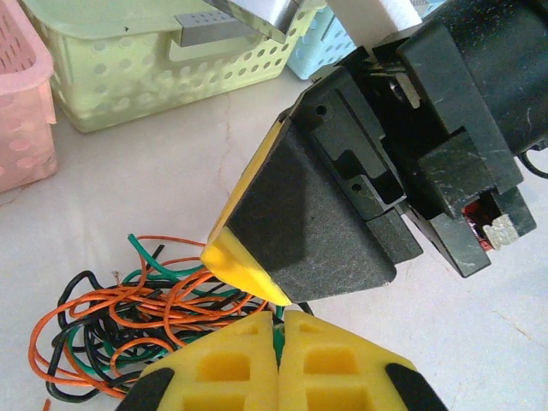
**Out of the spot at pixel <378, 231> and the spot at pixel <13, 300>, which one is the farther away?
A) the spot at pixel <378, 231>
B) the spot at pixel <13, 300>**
B

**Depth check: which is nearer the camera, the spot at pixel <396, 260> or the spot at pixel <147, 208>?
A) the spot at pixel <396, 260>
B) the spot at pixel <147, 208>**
A

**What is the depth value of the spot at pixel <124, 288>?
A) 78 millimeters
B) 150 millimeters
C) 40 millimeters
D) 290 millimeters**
B

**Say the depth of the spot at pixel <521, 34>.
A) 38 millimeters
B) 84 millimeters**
B

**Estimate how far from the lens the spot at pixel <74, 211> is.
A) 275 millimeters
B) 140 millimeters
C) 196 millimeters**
C

